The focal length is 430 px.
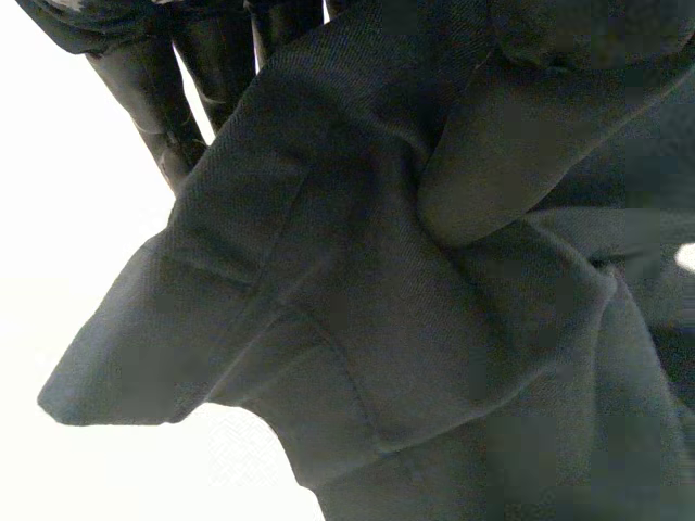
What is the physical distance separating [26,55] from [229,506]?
2.144 feet

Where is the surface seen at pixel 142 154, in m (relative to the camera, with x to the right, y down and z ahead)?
(-0.307, -0.164, 0.632)

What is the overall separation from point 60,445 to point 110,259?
260mm

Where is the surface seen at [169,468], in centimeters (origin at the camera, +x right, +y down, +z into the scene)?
(-27.0, 30.9, 64.0)

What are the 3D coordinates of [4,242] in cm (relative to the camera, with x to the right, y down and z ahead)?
(-44.7, -2.8, 54.9)

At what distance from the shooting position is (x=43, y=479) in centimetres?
56.5

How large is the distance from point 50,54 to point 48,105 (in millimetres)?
70

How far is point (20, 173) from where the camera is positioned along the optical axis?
55.8 cm

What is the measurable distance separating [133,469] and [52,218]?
0.374 metres

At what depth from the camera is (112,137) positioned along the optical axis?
612 millimetres

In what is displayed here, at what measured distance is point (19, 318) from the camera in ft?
1.819

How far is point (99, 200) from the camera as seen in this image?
1.974 ft

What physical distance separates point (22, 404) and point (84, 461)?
114 millimetres

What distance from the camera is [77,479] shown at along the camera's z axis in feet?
1.913

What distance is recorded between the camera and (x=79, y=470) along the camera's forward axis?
58.4 centimetres

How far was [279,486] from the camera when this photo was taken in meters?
0.519

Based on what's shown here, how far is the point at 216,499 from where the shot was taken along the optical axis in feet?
1.873

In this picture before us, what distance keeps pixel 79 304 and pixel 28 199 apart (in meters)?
0.154
